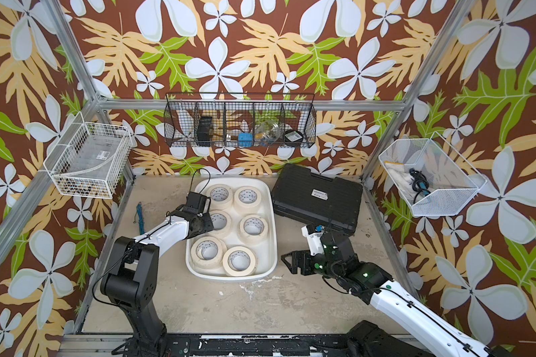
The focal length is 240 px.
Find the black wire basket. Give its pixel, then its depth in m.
(200, 124), 1.015 m
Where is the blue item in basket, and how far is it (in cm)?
(245, 139), 96.9 cm
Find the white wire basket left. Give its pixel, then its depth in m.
(87, 156), 0.805 m
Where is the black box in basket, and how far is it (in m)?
(204, 125), 1.018 m
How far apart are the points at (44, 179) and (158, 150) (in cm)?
55.7
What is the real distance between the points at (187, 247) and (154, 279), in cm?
37.6
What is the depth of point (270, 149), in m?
1.156
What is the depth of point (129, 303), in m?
0.486
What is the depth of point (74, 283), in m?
0.832
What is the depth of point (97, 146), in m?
0.831
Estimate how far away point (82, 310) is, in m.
0.877
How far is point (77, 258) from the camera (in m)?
0.856
